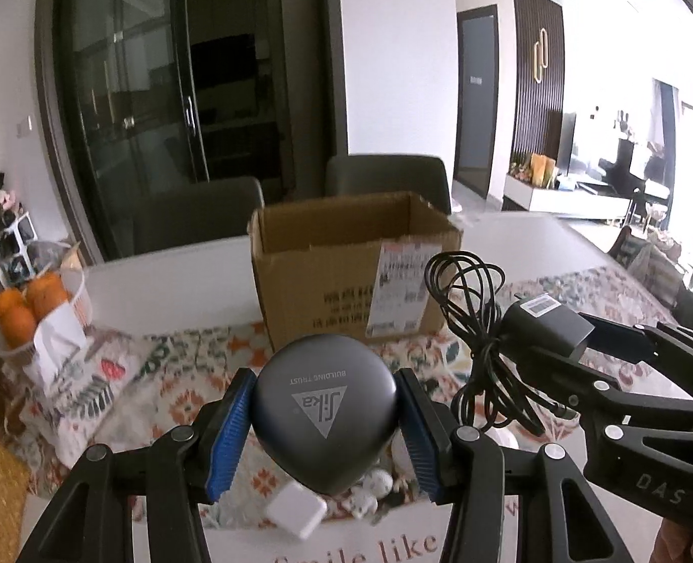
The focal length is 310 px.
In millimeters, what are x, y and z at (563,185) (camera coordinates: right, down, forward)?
(2032, -913, 2268)

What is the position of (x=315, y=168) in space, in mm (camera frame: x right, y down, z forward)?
(-164, -632, 1642)

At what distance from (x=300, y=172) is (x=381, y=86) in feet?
2.164

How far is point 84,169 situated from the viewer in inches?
45.33

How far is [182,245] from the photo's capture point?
0.678 m

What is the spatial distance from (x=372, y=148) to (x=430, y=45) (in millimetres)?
651

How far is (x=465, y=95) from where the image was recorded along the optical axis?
122.30 inches

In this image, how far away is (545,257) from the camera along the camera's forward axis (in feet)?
1.954

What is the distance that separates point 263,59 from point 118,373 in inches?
72.63

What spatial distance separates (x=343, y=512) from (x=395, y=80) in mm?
1579

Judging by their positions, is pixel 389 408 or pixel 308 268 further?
pixel 308 268

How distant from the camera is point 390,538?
205mm

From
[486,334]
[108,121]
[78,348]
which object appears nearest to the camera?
[486,334]

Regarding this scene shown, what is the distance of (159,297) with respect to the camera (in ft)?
1.626

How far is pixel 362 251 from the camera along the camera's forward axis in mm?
314

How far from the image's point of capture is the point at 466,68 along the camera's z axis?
2.896m

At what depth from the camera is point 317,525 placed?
0.217 meters

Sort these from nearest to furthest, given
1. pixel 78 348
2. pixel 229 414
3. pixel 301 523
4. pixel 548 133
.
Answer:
pixel 229 414, pixel 301 523, pixel 78 348, pixel 548 133

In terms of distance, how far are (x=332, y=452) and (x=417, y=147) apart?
162.7 cm

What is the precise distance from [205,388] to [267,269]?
17.5 cm

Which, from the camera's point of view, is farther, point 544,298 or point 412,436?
point 544,298

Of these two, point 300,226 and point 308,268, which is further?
point 300,226

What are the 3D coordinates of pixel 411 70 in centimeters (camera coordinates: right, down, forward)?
(33.3, -102.9, 123.0)
